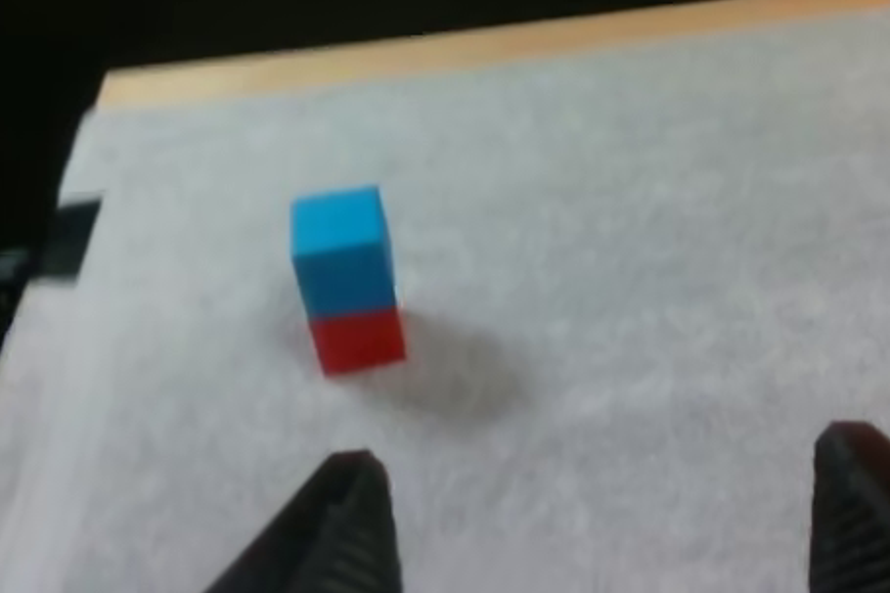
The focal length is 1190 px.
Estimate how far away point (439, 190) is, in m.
0.641
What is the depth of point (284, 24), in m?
1.031
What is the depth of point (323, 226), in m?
0.502
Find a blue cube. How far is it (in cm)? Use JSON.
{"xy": [341, 245], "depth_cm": 49.1}
